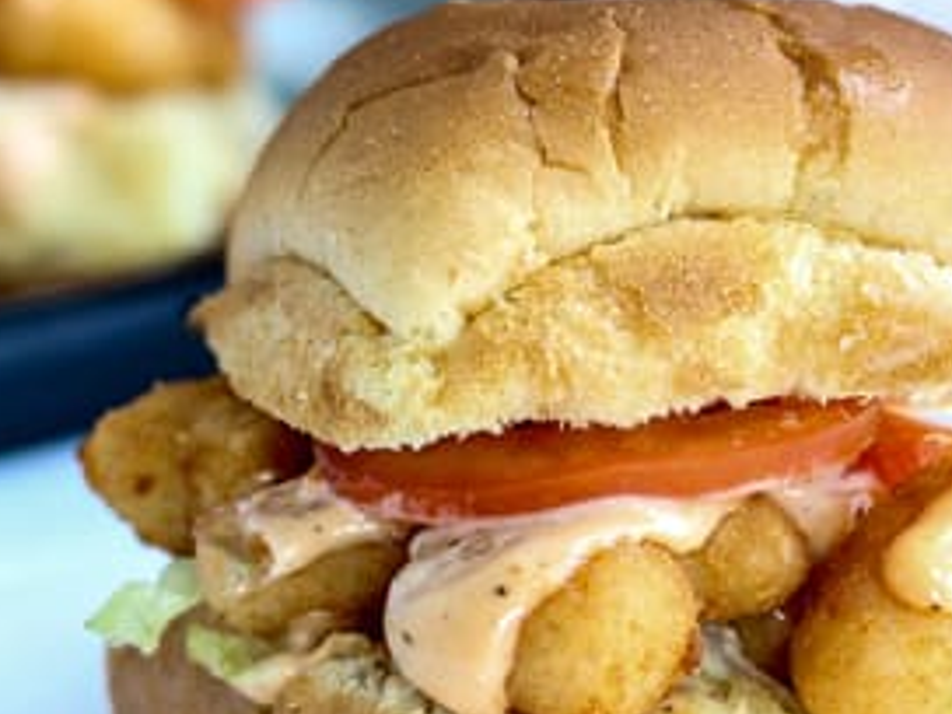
From where the picture was taken, the tomato slice at (603, 463) is about 31.6 centimetres away.
In terms of distance to the camera, between the fried shrimp at (99, 29) and the slider sandwich at (631, 502) the larger belongs to the fried shrimp.
Relative to the camera, the breaded shrimp piece at (187, 456) sits at a depth of 33.7 centimetres.
distance from the tomato slice at (603, 463) to the breaded shrimp piece at (187, 456) is roughly 3.7 centimetres
Going straight from the fried shrimp at (99, 29) to the slider sandwich at (631, 502) covers 23.2 centimetres.
The distance from the surface at (334, 687) to the surface at (292, 183) is 3.5 centimetres.
From the viewpoint of this photo, the surface at (334, 687) is 32.3 centimetres away.
The surface at (460, 575) sits 31.4 centimetres from the camera.
